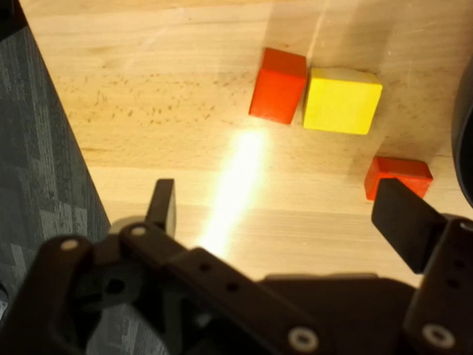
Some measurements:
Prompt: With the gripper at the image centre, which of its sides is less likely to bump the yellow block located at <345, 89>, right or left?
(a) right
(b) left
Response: (b)

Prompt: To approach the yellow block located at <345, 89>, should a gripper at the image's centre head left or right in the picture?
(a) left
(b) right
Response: (b)

